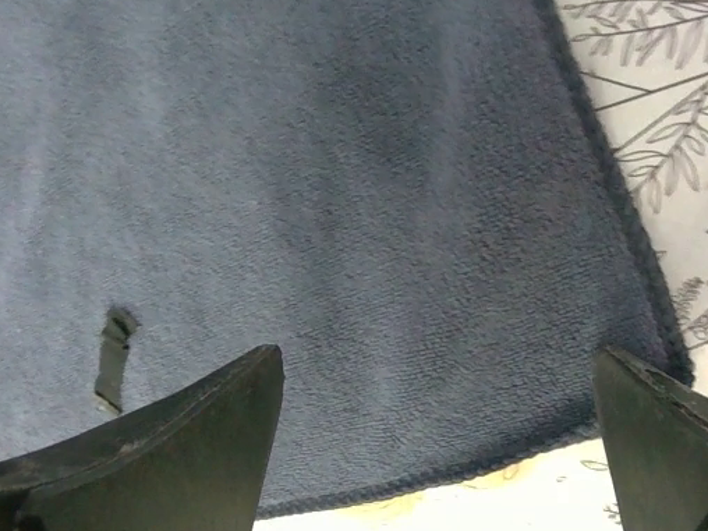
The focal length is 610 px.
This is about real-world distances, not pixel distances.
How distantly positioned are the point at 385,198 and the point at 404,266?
19 millimetres

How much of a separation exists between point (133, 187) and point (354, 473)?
11.2 cm

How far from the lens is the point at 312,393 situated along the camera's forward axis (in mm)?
191

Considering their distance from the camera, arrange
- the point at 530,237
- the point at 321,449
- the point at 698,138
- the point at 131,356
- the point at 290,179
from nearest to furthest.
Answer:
1. the point at 698,138
2. the point at 530,237
3. the point at 290,179
4. the point at 321,449
5. the point at 131,356

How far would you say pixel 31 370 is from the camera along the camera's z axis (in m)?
0.248

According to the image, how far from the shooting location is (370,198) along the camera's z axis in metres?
0.161

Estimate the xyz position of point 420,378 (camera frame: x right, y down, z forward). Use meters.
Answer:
(0.019, 0.032, 0.171)

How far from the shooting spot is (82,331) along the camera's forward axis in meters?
0.228

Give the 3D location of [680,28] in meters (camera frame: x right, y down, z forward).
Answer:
(0.067, -0.049, 0.117)

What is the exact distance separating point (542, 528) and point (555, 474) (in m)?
0.020

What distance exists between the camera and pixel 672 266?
13.1 cm

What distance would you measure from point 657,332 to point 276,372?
92 mm

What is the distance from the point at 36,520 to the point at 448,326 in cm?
11.4

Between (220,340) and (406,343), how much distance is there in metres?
0.065

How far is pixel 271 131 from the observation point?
0.552 ft

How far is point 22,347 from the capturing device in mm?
246

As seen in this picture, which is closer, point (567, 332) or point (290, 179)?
point (567, 332)

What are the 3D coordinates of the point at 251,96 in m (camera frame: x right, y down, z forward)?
(-0.026, -0.045, 0.167)

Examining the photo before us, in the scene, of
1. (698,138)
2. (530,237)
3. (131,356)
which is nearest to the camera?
(698,138)

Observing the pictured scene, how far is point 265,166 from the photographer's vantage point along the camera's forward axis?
17.3 centimetres

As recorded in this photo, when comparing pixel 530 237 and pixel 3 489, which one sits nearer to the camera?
pixel 3 489

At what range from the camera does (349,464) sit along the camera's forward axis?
19.3cm

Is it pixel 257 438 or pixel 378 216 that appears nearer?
pixel 257 438
